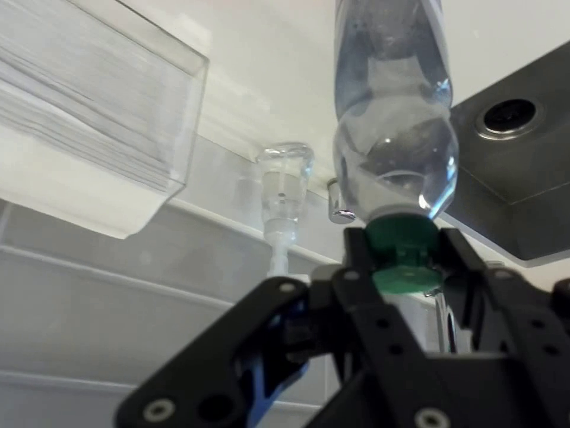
Input: I wonder if the point at x=300, y=186 is further away from the camera than the point at x=483, y=131.
Output: No.
Input: Estimate the real-world distance between the point at x=49, y=122 and the point at x=486, y=284. I need it in centimeters. Reply in plain English.
Output: Around 32.1 cm, point to point.
Input: dist the point at x=300, y=186 to the point at x=198, y=399, in centimeters? Reply in plain English.
Output: 51.6 cm
Input: What is the depth value of the point at x=486, y=284, in centimeters? Reply in plain English.
Output: Approximately 11.8 cm.
Input: Estimate how far from the lens the point at x=91, y=59 is. I need it in centimeters. Reply in plain English.
Output: Depth: 36.9 cm.
Input: Please verify whether the lens is less than 23 cm from the point at x=534, y=25.
Output: No.
Input: Does the point at x=198, y=399 sit beyond the 3.8 cm mark from the camera?
Output: Yes.
Input: Could you tell me how far apart the point at x=534, y=25 and the point at x=91, y=59 really are, in centimeters? Reply in plain English.
Output: Just about 39.3 cm.
